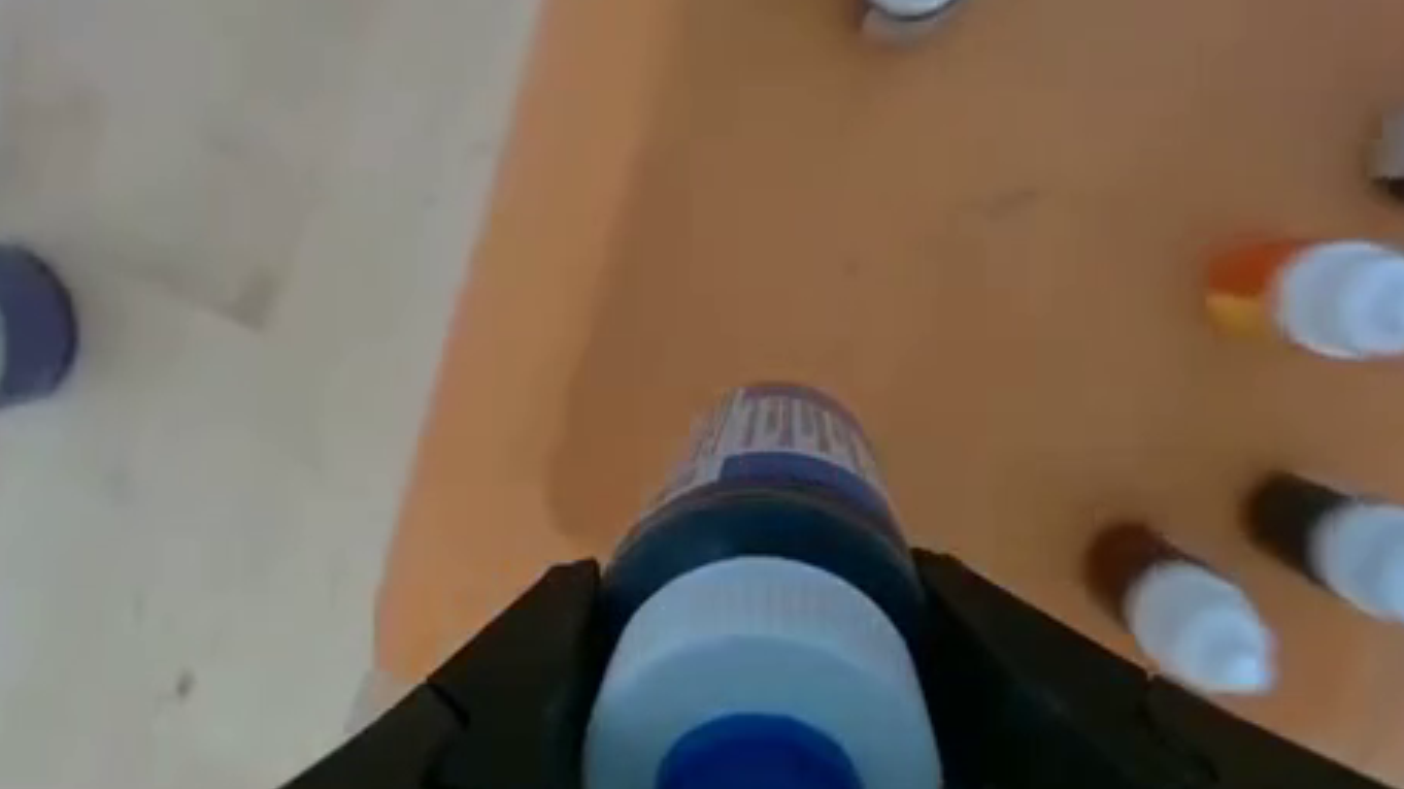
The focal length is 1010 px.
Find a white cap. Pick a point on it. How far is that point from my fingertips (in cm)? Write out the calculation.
Where the fingertips would meet: at (741, 584), depth ≈ 11.0 cm
White cap: at (1365, 307), depth ≈ 14.6 cm
Forward = object depth - fingertip depth = 14.6 - 11.0 = 3.6 cm
Right of the fingertips ≈ 9.6 cm
Down from the fingertips ≈ -3.4 cm
Straight-line distance = √(forward² + right² + down²) = √(3.6² + 9.6² + (-3.4)²) = 10.8 cm
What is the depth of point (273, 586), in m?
0.22
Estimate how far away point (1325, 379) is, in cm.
19.3
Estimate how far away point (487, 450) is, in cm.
21.2
